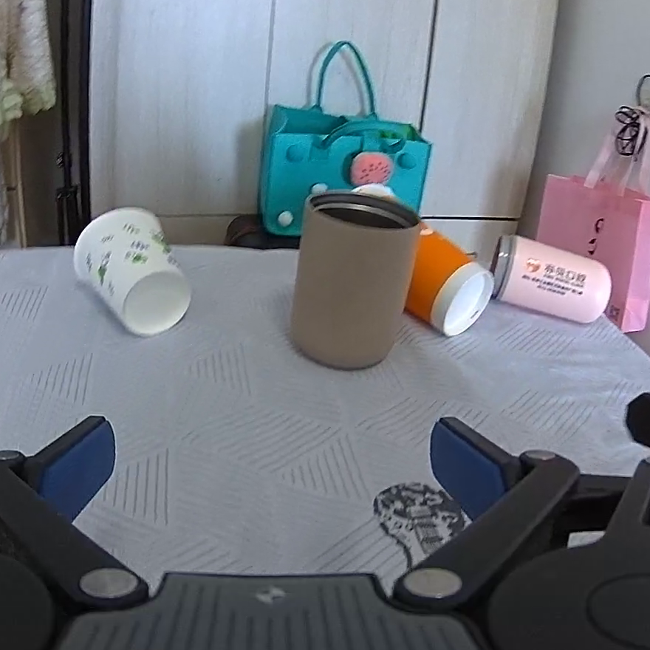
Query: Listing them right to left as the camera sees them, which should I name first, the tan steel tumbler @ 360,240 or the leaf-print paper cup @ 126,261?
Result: the tan steel tumbler
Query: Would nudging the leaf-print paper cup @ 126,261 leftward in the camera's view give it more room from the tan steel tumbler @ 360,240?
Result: yes
